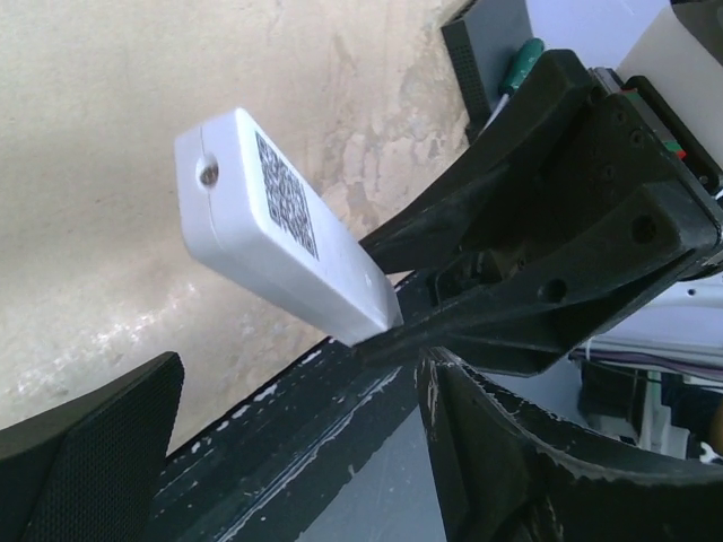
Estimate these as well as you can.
closer: the spot at pixel (630, 68) or the spot at pixel (257, 145):
the spot at pixel (257, 145)
distance between the spot at pixel (389, 335) and the spot at pixel (257, 145):
3.7 in
range the spot at pixel (636, 101) to the spot at pixel (630, 68):
0.7 in
